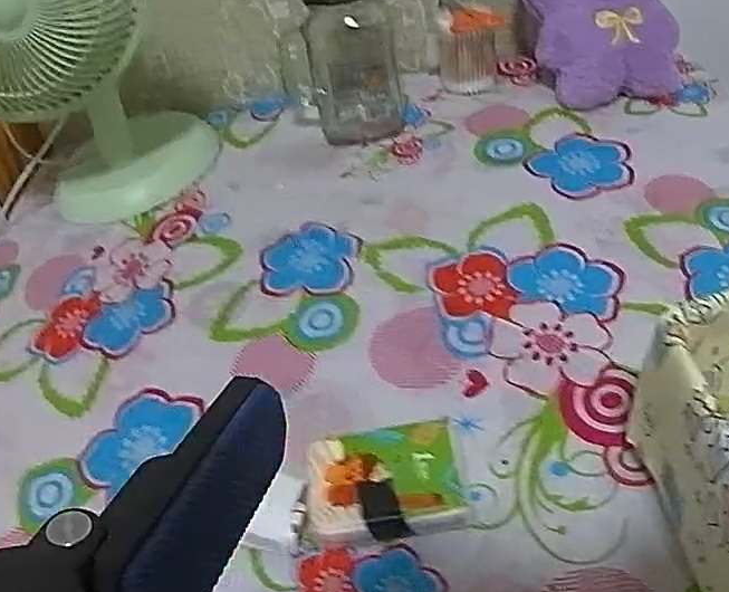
Which is the more faraway one, the yellow patterned fabric basket at <710, 480> or pixel <492, 481>?
That would be pixel <492, 481>.
What's the camera's distance to the small orange-lidded jar at <472, 56>?
Roughly 0.61 m.
I'd like to know the distance between pixel <723, 532> and the green desk fan at <24, 0>.
About 0.50 m apart.
How far does the green desk fan at <24, 0> lie from the point of view of this shot?
About 0.41 m from the camera.
